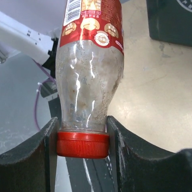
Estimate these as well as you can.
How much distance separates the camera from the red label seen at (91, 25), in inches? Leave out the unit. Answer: 6.0
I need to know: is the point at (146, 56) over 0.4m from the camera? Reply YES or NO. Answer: YES.
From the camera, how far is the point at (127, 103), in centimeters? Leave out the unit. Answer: 50.2
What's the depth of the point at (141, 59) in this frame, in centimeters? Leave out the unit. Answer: 56.1
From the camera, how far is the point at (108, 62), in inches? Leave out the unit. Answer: 6.0
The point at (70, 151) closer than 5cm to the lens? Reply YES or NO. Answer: NO.
